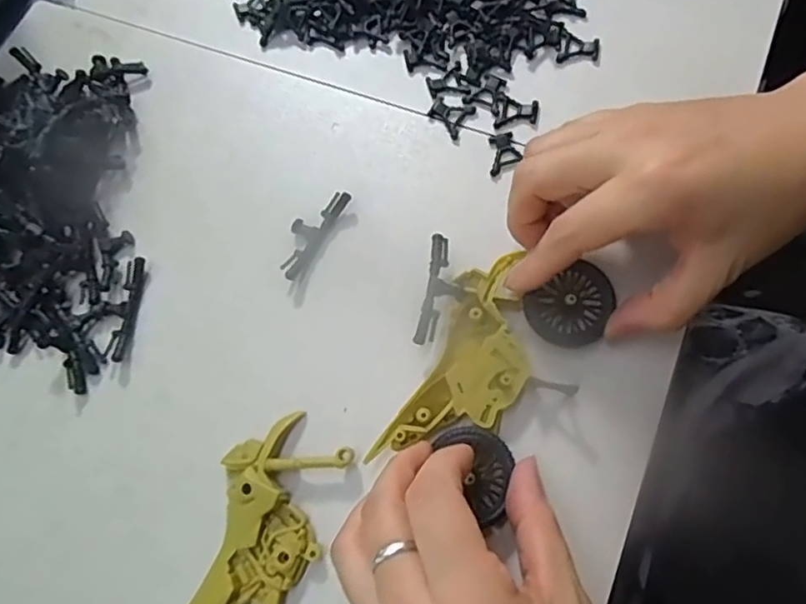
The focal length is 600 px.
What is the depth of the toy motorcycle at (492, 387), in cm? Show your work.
Opposite edges: (575, 264), (491, 529)
Physical size ≈ 11.7 cm
Apparent size = √((575 - 491)² + (529 - 264)²) = 278 px
Depth = focal length · physical size / apparent size = 600 · 11.7 / 278 = 25.3 cm
